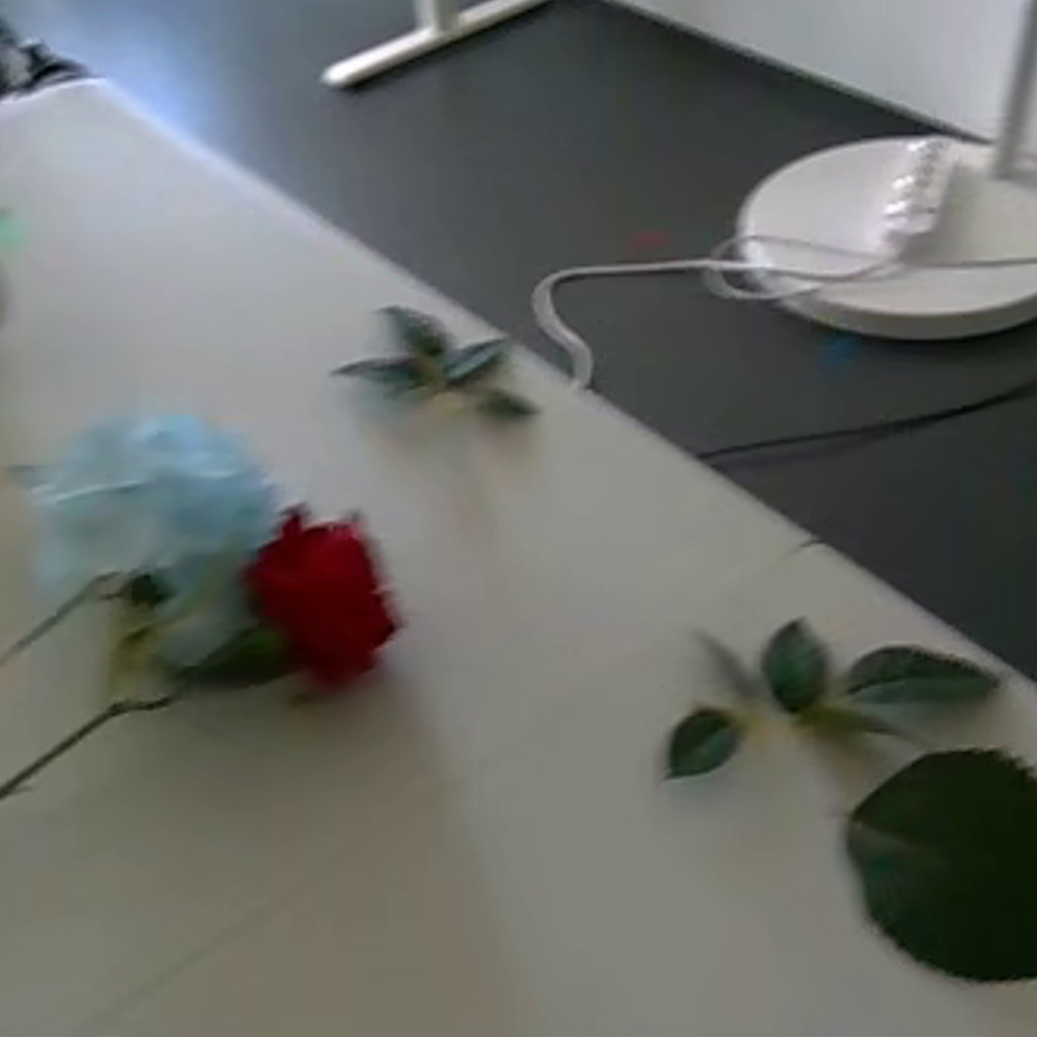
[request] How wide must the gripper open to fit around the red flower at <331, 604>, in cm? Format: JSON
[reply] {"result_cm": 7}
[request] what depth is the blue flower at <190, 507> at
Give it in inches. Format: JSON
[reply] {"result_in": 23}
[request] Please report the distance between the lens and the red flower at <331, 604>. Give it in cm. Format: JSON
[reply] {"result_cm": 57}
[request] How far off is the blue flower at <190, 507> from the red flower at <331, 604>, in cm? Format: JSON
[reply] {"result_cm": 8}
